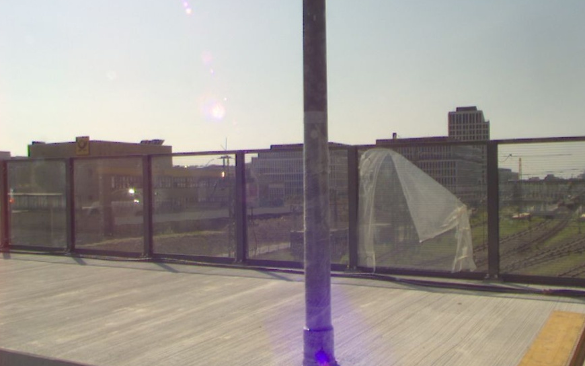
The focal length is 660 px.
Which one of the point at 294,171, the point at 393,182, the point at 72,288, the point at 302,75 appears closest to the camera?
the point at 302,75

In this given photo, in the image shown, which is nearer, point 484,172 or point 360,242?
point 484,172

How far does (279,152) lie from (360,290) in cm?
300

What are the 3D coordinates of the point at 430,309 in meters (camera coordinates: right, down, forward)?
(1.47, 1.31, 7.15)

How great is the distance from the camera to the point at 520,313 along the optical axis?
6.95 meters

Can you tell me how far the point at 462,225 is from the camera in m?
9.07

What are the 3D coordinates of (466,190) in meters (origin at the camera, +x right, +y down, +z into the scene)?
(2.32, 0.10, 8.97)

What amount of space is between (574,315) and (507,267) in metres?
2.10

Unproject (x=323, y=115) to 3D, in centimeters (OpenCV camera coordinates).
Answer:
(23, -49, 506)

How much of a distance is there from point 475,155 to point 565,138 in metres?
1.11

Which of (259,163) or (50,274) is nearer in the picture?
(50,274)

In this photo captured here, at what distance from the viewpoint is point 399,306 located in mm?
7296

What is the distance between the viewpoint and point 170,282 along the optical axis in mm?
9073

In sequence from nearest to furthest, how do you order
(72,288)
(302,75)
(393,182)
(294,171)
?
(302,75) → (72,288) → (393,182) → (294,171)

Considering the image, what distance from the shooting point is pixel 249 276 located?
947cm

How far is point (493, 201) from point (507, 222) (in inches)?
12.5

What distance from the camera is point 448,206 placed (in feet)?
30.2

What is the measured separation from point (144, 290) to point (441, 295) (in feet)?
12.2

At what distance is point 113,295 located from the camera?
321 inches

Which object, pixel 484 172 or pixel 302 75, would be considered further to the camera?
pixel 484 172

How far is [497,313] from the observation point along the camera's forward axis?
6973 mm

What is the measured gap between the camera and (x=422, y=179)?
9387 millimetres

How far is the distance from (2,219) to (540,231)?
34.7ft
